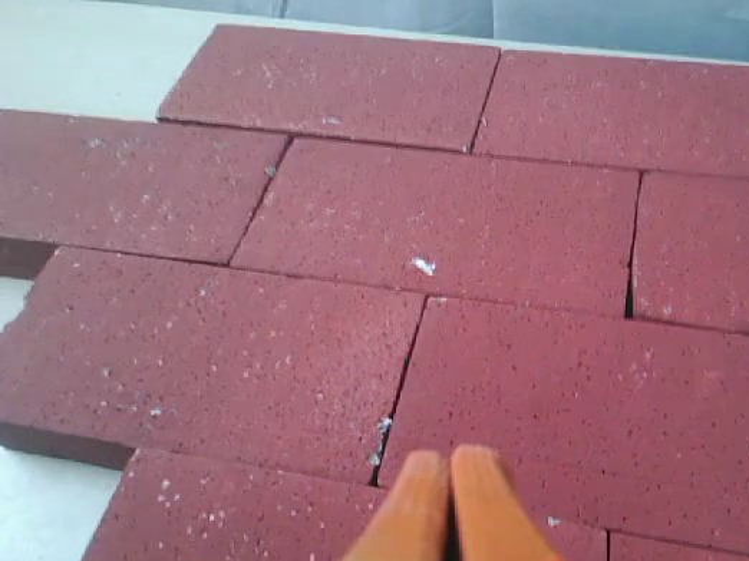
Which way must you shift to be aligned with the red bricks at (502, 230): left or right?
=> Right, as far as I can tell.
Which way must you shift to be aligned with the white chip at (422, 266): left or right?
=> Left, as far as I can tell.
How much more must the gripper move forward for its fingers to be level with the red bricks at (502, 230)? No need to be exact.
=> Approx. 13 inches.
